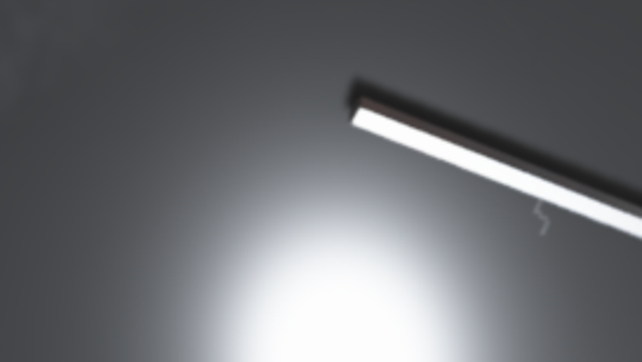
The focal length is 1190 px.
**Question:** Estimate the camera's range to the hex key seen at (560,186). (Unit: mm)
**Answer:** 209

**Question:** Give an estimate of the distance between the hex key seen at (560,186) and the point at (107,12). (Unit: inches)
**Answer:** 3.3

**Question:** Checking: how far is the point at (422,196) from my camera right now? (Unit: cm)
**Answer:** 21.3

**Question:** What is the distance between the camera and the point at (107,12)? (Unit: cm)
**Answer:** 19.3

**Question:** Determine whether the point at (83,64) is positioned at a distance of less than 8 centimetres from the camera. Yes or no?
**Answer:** No.

